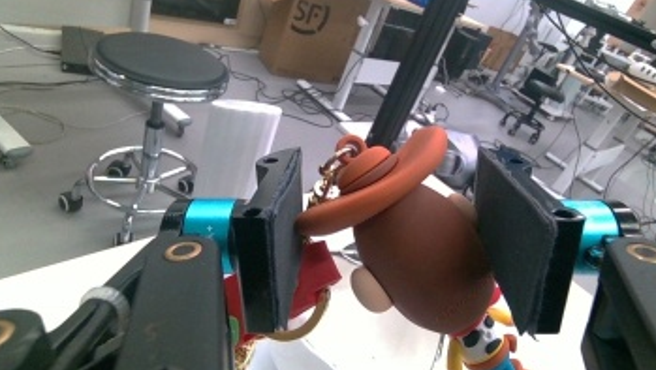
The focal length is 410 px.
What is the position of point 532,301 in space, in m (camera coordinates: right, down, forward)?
(0.041, 0.023, 0.079)

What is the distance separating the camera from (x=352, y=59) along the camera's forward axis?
89.55 inches

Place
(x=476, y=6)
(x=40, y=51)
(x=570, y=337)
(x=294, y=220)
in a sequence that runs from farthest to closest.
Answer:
(x=476, y=6) → (x=40, y=51) → (x=570, y=337) → (x=294, y=220)

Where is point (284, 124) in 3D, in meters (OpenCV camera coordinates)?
(-0.223, -0.318, 2.171)

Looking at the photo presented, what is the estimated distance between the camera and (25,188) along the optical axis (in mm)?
1239

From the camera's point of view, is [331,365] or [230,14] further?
[230,14]

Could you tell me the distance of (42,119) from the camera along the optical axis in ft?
4.97

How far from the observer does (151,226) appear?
49.45 inches

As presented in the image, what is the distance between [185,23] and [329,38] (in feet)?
2.88

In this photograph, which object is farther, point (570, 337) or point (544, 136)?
point (544, 136)

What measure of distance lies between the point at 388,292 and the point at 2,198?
1.42 meters

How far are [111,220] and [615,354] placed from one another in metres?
1.36

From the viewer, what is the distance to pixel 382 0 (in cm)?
193.0

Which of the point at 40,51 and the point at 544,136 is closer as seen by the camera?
the point at 40,51

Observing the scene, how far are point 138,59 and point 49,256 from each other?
0.56m

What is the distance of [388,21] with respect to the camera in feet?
7.59

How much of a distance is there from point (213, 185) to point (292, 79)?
2660mm

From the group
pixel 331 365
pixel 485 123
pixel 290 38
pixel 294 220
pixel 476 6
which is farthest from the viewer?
pixel 476 6

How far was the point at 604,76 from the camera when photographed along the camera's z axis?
221.9cm

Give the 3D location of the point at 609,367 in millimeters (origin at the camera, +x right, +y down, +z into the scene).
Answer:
(49, 32, 68)

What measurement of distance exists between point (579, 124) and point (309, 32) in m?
2.68

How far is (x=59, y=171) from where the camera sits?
4.380ft

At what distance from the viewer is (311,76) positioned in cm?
271.7
